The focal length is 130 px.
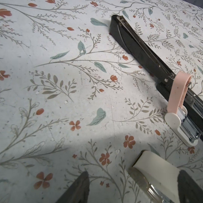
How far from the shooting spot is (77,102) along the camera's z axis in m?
0.173

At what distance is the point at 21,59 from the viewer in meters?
0.186

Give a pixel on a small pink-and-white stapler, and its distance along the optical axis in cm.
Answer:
[179,101], 15.0 cm

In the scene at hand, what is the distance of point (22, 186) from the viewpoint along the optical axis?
0.423ft

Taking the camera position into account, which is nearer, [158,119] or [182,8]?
[158,119]

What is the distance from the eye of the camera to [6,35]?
198 millimetres

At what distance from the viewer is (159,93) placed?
20.9 centimetres

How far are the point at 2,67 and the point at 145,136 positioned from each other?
187 mm

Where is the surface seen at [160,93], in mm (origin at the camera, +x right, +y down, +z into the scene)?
(103, -13, 209)

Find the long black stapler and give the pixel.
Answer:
(148,55)

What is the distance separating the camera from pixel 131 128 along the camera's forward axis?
0.170 metres

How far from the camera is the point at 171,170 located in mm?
114

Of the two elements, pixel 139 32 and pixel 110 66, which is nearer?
pixel 110 66

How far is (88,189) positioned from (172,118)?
139 millimetres

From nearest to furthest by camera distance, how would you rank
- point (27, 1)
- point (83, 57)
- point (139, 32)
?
point (83, 57) < point (27, 1) < point (139, 32)

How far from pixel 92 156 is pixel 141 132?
70mm

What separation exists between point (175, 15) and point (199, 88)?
0.268m

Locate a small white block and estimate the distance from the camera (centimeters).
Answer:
(156, 172), 11.4 centimeters

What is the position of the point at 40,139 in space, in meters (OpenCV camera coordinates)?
(-0.059, 0.036, 0.148)

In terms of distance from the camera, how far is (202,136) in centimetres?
17.8
